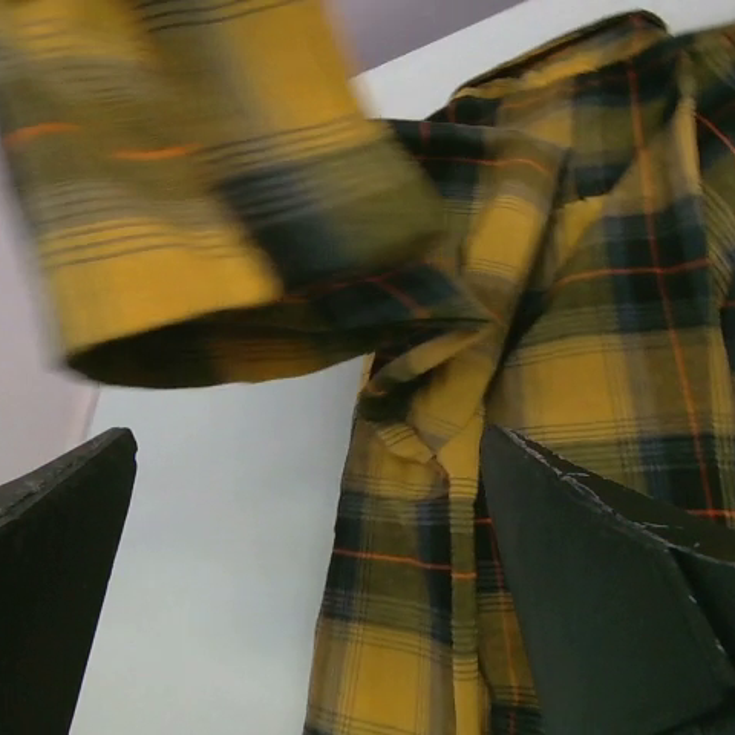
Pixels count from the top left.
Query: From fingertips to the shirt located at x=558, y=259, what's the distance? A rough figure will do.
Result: ~28 centimeters
